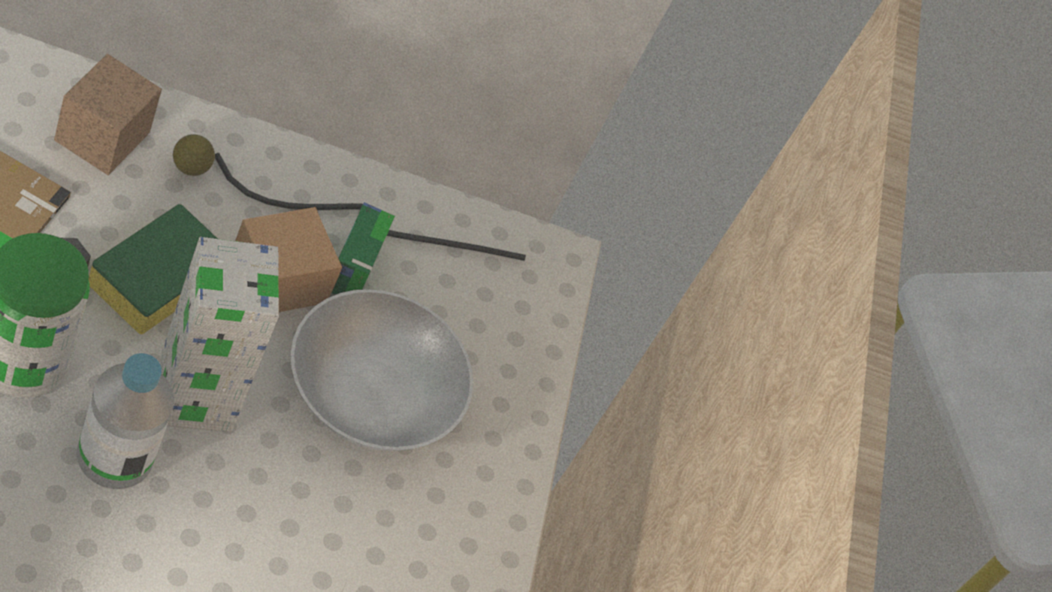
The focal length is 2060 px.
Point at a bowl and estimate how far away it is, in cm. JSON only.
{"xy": [381, 370], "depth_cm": 190.4}
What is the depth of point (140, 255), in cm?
185.2
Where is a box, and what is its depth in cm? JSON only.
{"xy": [220, 331], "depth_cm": 168.6}
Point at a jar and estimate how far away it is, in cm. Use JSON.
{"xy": [39, 312], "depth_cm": 166.9}
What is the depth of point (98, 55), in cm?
245.8
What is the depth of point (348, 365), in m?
1.896
